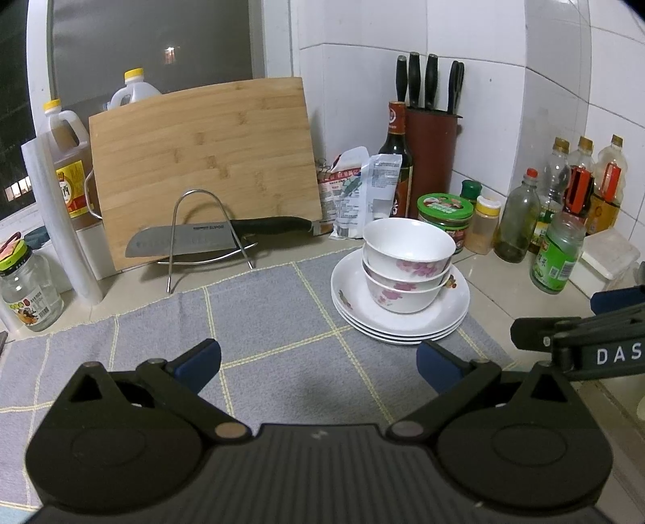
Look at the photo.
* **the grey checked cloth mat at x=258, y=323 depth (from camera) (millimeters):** 378
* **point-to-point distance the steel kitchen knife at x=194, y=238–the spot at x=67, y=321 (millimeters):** 278
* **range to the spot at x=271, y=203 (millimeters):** 459
